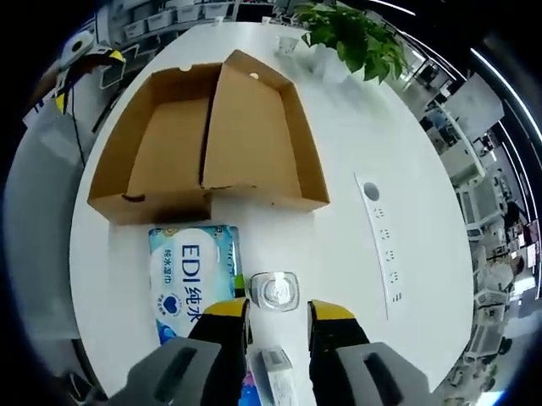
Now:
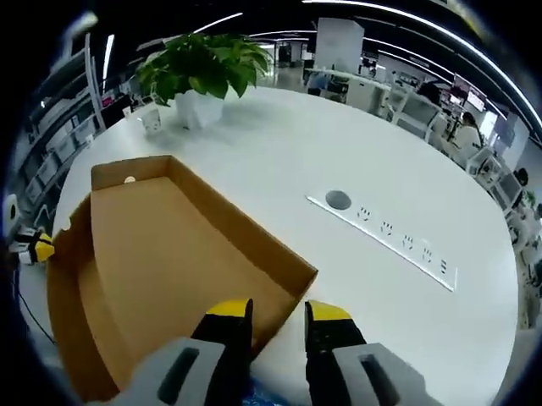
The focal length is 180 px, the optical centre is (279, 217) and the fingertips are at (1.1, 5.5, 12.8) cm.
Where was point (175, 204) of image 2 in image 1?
[277, 112]
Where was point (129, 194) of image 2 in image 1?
[249, 85]
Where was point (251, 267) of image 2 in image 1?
[296, 177]
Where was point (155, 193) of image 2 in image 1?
[266, 97]
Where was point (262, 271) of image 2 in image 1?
[298, 182]
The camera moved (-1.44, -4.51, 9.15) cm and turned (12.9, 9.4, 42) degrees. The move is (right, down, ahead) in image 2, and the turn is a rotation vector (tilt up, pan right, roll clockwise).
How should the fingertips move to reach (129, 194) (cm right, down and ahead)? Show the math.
Same point in image 1: (249, 85)
Lens distortion: too large to triangulate
Depth by eye ≈ 19.8 cm
Right of the camera ≈ -22.4 cm
Down from the camera ≈ -3.4 cm
From the fingertips = (right, down, depth) - fingertips = (-22.4, -3.4, 19.8) - (1.1, 5.5, 12.8) = (-23.5, -8.9, 7.0) cm
If I closed now, would that point be between the fingertips? no
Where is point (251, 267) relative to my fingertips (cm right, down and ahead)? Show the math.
Same point in image 1: (296, 177)
Lens distortion: too large to triangulate
Depth by eye ≈ 18.5 cm
Right of the camera ≈ -2.9 cm
Down from the camera ≈ 5.3 cm
From the fingertips = (right, down, depth) - fingertips = (-2.9, 5.3, 18.5) - (1.1, 5.5, 12.8) = (-4.0, -0.2, 5.7) cm
If I closed now, would that point be between the fingertips? no
